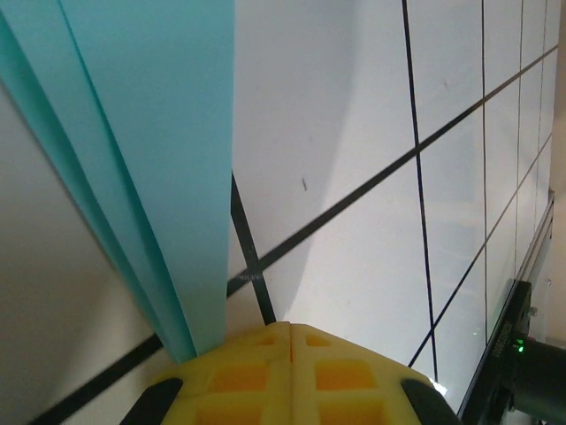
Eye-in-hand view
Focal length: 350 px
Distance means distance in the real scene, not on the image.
Operator: How far apart, point to point, are pixel [79, 372] and pixel [437, 142]?
Robot: 16.5 cm
Operator: distance camera pixel [286, 227]
Robot: 9.6 cm
Operator: Pixel [437, 142] vs pixel [182, 257]: is the first one nearer the camera? Return a boolean.
Robot: false
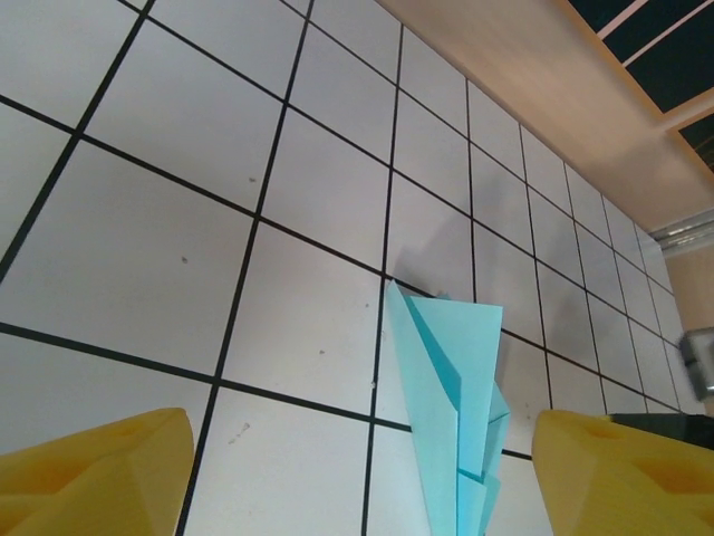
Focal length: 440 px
Operator: How far apart, point to point, are pixel [132, 50] and pixel [55, 69]?
Robot: 4.6 cm
Operator: distance camera pixel [158, 128]
Robot: 24.6 cm
Operator: Pixel [134, 321] vs pixel [132, 50]: is the first one nearer the camera? Return a boolean.
Robot: true
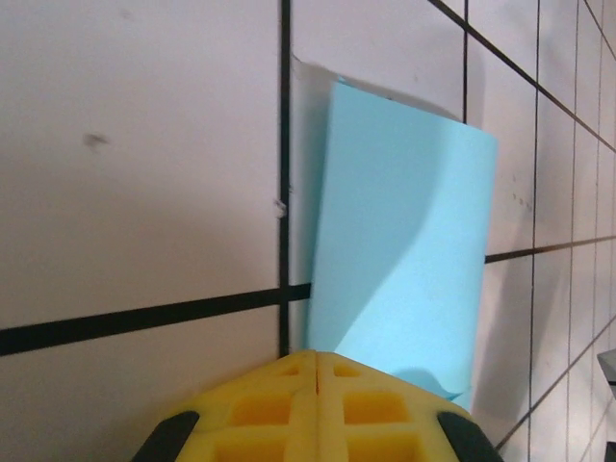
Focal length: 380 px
Operator: How far apart, point to point, are pixel [77, 37] and pixel [562, 326]?
Robot: 33.8 cm
Operator: distance camera pixel [438, 365]
Robot: 13.7 cm
Operator: Pixel [389, 309] vs pixel [562, 326]: is the first one nearer the camera? Return a boolean.
Robot: true
